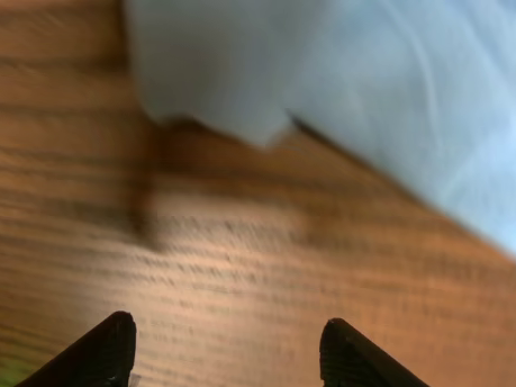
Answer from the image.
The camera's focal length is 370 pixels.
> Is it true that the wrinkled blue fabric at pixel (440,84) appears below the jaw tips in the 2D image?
No.
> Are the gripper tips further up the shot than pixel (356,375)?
Yes.
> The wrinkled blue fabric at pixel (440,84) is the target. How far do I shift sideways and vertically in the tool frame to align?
To center the wrinkled blue fabric at pixel (440,84) on the tool axis, the gripper moves 56 millimetres right and 58 millimetres up.
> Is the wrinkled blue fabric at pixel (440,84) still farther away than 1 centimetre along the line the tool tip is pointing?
Yes
